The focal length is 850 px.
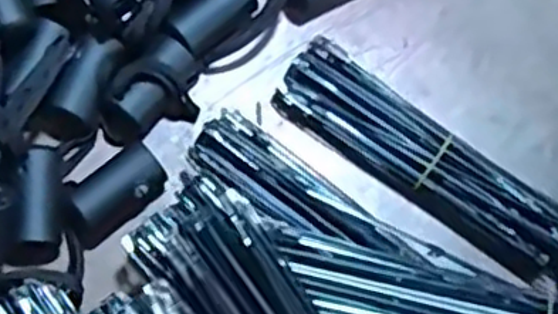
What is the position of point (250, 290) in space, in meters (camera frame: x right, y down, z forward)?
(-0.016, 0.071, 0.456)

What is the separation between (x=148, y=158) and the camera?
52.4 cm

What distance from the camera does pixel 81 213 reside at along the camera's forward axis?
0.512 meters

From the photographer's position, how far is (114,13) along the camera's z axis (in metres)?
0.525

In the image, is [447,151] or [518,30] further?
[518,30]

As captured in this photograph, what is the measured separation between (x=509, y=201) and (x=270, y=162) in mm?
144

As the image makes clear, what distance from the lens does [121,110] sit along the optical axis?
1.732 feet

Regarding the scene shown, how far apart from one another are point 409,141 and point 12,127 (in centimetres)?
24.7

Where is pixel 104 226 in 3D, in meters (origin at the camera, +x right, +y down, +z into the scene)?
(-0.108, 0.043, 0.522)

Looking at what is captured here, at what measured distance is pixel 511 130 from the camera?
0.574 m

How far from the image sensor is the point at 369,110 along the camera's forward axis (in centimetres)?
55.1

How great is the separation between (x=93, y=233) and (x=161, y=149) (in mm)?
70

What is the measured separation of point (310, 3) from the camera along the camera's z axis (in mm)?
577

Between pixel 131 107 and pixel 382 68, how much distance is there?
0.172 metres

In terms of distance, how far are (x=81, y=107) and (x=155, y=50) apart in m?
0.060

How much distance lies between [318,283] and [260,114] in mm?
130

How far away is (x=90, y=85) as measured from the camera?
53.5cm

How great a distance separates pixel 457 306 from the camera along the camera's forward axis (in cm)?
47.7

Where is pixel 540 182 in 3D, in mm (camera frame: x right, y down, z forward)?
(164, 16, 561)
